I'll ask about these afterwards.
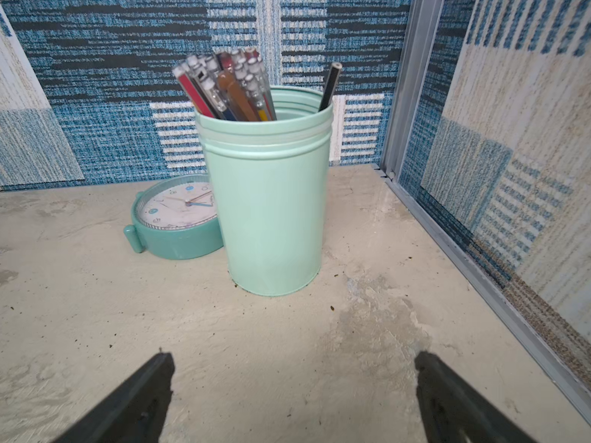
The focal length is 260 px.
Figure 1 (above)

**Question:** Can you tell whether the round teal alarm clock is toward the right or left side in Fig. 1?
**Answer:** left

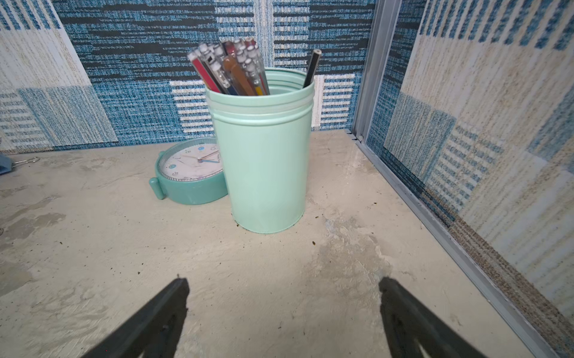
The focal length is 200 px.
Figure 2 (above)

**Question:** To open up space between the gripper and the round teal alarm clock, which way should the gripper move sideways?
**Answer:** right

